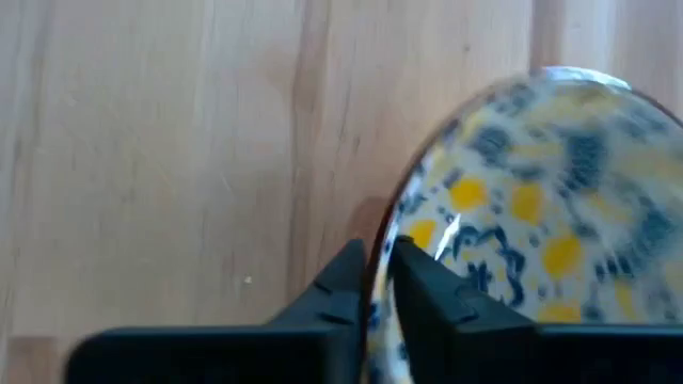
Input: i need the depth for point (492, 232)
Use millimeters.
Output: About 135 mm.
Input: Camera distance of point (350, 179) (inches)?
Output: About 5.0 in.
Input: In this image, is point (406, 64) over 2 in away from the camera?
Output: Yes.
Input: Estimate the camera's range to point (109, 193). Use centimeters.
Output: About 10.9 cm.
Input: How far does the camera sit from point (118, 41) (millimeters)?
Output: About 110 mm.
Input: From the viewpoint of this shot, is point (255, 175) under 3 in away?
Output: No.
